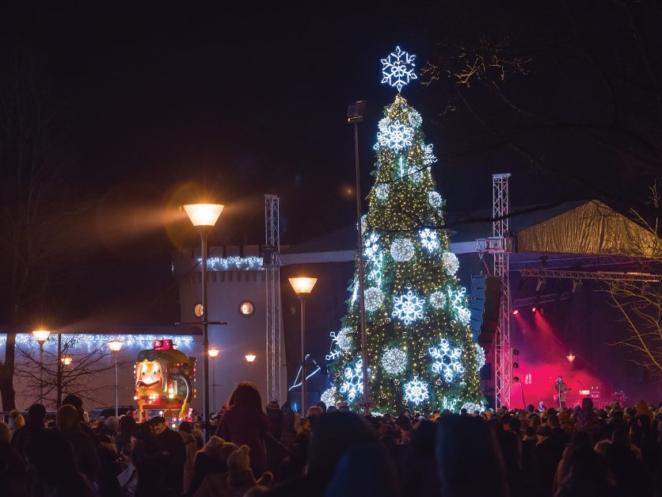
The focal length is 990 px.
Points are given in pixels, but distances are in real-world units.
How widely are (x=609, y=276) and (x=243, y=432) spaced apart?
25.6 metres

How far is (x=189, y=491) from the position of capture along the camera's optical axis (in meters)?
9.12

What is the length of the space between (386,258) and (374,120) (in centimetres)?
3428

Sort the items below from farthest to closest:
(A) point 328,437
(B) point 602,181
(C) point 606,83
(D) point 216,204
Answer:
(B) point 602,181 → (D) point 216,204 → (C) point 606,83 → (A) point 328,437

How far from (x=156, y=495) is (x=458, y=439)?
6.24m

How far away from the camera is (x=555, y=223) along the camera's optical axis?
29.2m

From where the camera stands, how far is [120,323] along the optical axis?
157 ft

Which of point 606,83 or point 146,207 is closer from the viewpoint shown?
point 606,83

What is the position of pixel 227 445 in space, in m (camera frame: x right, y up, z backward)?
(-0.93, -1.76, -8.82)

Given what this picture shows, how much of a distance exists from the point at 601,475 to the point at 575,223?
22.9m

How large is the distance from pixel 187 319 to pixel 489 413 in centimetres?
2832

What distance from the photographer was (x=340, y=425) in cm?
437

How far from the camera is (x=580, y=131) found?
1222 cm

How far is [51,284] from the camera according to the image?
99.2 ft

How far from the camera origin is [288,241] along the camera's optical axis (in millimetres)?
60957

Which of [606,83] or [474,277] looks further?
[474,277]

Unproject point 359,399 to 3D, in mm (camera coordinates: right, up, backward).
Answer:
(805, -4215, -27457)

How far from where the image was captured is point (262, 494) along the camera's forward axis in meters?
4.14

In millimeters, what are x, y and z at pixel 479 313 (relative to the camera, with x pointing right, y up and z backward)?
(5313, -2324, -35276)

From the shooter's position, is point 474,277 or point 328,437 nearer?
point 328,437

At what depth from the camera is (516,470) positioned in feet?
25.3

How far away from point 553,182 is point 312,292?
12.4 m

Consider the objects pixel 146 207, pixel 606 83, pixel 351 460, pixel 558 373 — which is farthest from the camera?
pixel 146 207
